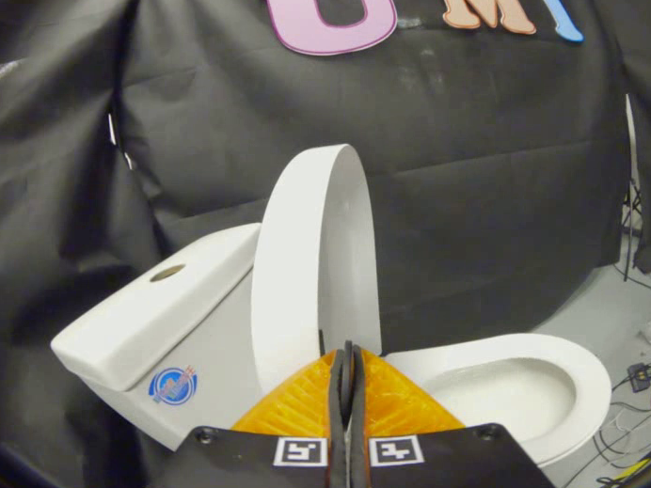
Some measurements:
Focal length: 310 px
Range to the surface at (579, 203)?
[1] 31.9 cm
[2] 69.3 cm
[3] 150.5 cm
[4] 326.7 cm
[2] 69.3 cm
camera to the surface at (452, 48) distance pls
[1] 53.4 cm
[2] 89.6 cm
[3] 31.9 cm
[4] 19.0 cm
[1] 53.4 cm
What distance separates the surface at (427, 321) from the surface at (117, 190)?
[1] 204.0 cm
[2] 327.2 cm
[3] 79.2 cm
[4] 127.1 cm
[3] 79.2 cm
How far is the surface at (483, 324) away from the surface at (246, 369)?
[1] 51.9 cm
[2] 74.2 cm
[2] 74.2 cm
